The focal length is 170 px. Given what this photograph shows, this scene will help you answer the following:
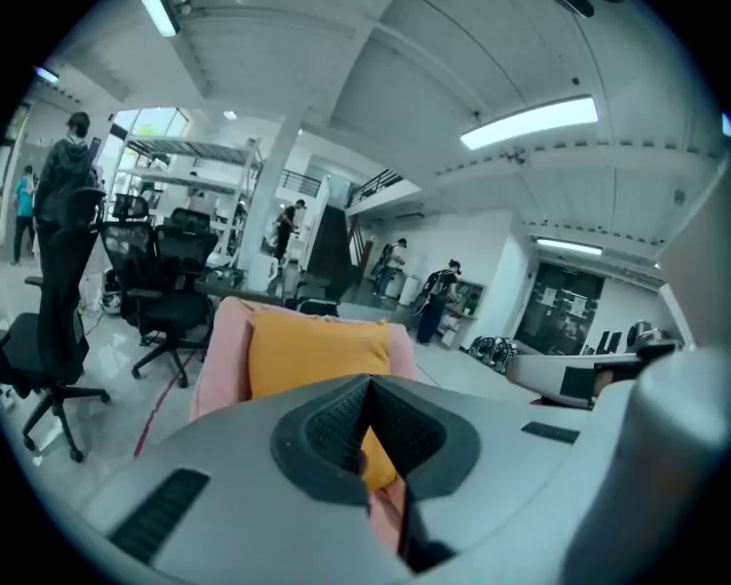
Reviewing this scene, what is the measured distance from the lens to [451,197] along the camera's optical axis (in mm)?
2913

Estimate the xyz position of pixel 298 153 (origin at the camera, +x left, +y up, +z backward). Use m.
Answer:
(2.821, 5.694, -5.762)

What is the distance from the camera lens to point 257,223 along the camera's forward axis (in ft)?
6.104

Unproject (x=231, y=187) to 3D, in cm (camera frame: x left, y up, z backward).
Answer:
(135.2, 103.0, -130.7)

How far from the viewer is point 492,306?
2877 millimetres

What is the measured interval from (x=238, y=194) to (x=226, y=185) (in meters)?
0.165

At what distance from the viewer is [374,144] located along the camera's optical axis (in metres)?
2.096

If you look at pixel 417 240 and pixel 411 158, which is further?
pixel 417 240

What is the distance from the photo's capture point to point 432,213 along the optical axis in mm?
4199

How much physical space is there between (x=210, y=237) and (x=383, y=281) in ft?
11.513

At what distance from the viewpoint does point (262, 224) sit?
1.896 m

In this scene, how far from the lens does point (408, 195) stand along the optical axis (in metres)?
3.305

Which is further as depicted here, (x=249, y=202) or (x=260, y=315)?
(x=249, y=202)

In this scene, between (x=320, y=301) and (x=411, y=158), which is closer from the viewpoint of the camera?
(x=320, y=301)

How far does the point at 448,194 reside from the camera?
2.859m

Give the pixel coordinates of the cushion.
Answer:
[308, 354]

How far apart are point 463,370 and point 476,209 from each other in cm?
315.1

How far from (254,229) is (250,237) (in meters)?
0.109
